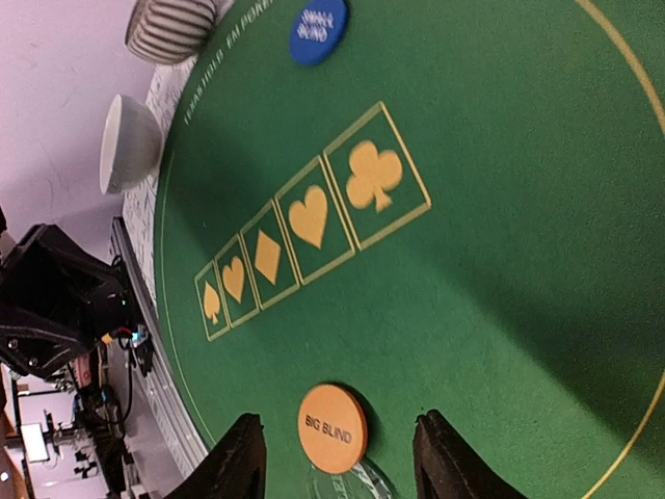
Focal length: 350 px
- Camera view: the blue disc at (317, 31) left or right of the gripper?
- left
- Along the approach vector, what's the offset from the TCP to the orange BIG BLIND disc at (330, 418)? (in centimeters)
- 5.3cm
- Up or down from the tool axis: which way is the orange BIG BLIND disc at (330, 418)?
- down
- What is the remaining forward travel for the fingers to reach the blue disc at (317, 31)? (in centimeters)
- 15.4cm
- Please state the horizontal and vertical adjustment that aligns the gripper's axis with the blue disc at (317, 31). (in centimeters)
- left 1.1cm / up 12.4cm
